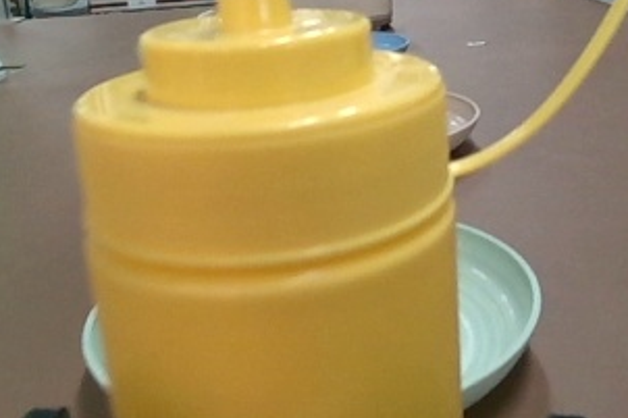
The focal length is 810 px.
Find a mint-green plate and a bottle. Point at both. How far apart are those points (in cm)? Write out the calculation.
Mint-green plate: at (495, 281), depth ≈ 38.4 cm
Bottle: at (269, 177), depth ≈ 11.1 cm
Offset across the image ≈ 9.7 cm
Depth offset = 38.4 - 11.1 = 27.3 cm
Straight-line distance = √(offset across the image² + depth offset²) = √(9.7² + 27.3²) = 29.0 cm
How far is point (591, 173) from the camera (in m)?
0.57
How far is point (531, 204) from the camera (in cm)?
51.9
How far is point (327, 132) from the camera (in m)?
0.11
